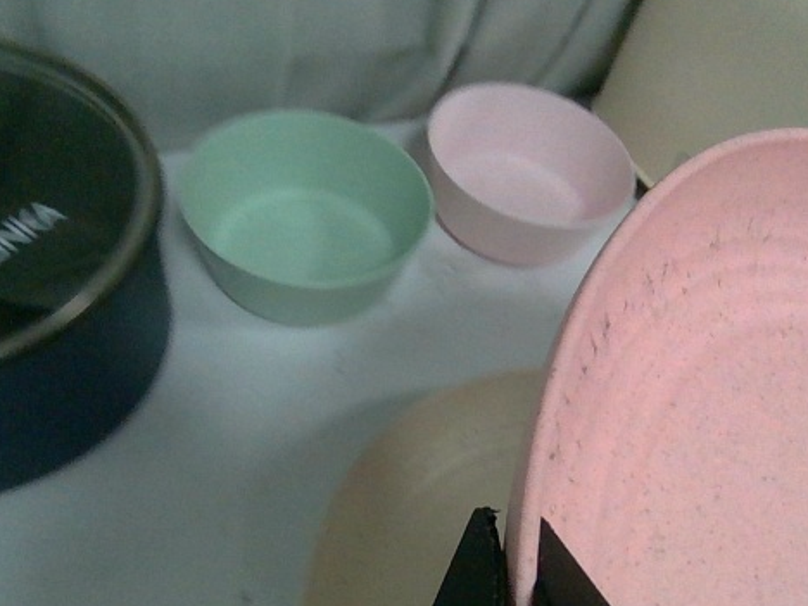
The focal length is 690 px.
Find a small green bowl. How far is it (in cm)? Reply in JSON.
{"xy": [306, 213], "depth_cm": 37.0}
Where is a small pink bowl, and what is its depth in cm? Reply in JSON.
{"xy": [529, 173], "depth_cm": 43.6}
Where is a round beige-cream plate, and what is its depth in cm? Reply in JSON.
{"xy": [415, 551], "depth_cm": 26.8}
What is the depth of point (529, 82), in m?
0.449
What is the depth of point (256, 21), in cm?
31.5
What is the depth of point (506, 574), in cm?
8.4
